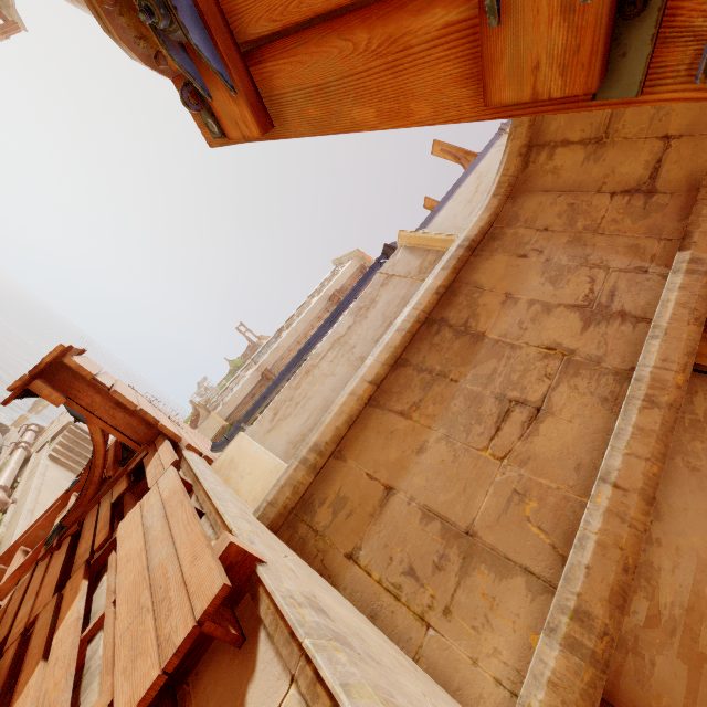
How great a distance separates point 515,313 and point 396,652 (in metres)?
3.39

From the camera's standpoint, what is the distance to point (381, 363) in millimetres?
4094

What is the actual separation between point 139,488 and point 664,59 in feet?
15.1

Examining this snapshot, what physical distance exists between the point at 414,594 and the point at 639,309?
3.45 metres

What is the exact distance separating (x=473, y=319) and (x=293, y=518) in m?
2.95

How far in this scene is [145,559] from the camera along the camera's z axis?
2182mm

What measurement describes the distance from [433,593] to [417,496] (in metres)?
0.73

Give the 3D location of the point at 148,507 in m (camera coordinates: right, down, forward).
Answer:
(-1.62, 1.22, 2.79)

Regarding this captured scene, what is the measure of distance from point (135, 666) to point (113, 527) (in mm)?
2002

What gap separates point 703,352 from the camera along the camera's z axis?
3793 millimetres

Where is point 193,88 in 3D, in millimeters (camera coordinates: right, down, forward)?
(-628, -1040, 1390)

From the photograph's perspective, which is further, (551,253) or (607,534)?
(551,253)

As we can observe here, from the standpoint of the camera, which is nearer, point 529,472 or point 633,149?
point 529,472

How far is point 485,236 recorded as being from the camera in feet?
16.8

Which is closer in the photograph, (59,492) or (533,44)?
(533,44)

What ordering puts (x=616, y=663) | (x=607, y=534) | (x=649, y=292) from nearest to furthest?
(x=607, y=534), (x=616, y=663), (x=649, y=292)

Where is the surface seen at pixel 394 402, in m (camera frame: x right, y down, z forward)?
(0.45, 0.54, 3.86)

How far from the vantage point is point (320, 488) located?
138 inches

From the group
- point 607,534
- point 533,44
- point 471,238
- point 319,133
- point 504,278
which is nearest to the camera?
point 533,44

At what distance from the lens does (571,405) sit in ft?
10.5

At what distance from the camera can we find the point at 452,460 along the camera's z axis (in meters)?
3.26

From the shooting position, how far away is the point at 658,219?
4.18m

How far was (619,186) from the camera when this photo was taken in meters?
4.60
